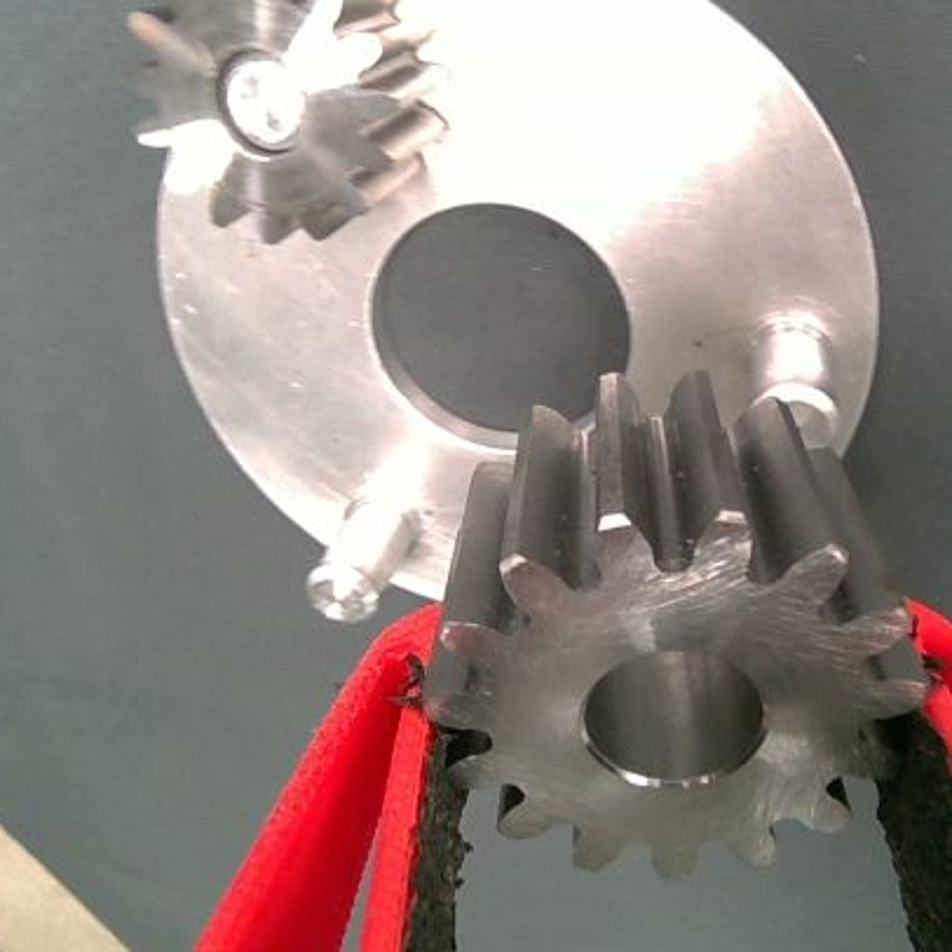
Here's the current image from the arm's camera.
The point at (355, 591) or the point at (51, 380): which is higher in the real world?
The one that's higher is the point at (355, 591).
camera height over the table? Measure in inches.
The lens's height over the table is 6.2 inches.
